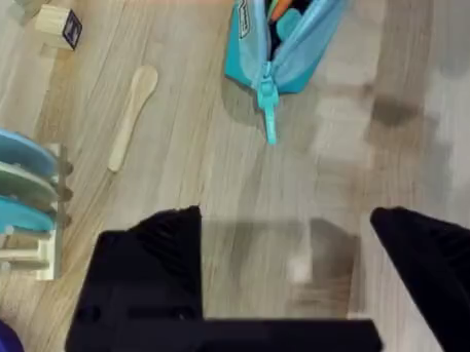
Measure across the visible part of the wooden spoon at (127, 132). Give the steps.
True span ≈ 11.2 cm
Opposite edges: (114, 172), (149, 66)
Span in the image = √((149 − 114)² + (172 − 66)²) = 112 px
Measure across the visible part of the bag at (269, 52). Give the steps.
True span ≈ 8.5 cm
Opposite edges: (230, 33), (311, 74)
Span in the image = √((311 − 230)² + (74 − 33)²) = 91 px
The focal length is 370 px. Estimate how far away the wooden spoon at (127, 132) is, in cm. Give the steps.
Depth = focal length × true span / span in the image = 370 × 11.2 / 112 = 37.0 cm
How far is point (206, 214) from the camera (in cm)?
34.4
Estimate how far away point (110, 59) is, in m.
0.38
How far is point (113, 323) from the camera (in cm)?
10.7
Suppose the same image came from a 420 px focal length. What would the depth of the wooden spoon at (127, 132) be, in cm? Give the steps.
Depth = focal length × true span / span in the image = 420 × 11.2 / 112 = 42.0 cm
